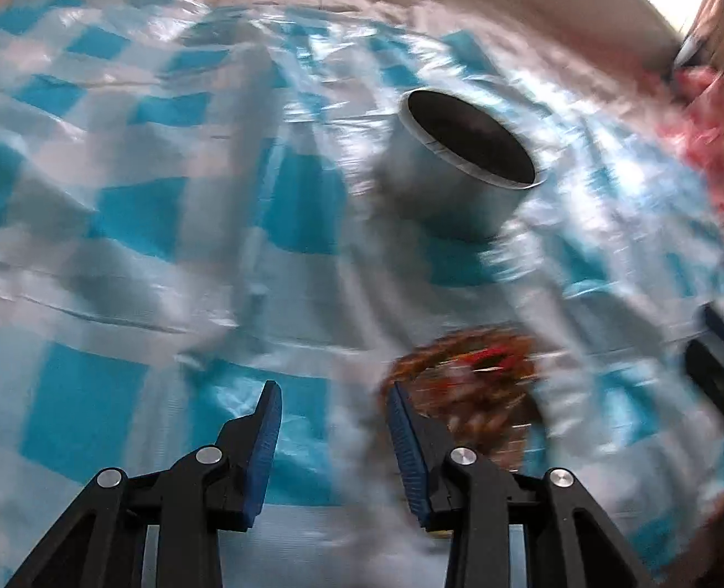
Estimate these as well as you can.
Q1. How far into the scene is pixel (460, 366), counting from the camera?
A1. 146 millimetres

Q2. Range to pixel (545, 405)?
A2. 152 millimetres

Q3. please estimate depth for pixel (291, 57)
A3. 238 millimetres

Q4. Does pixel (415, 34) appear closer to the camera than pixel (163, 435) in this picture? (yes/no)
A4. no

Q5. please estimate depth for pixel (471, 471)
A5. 69 millimetres

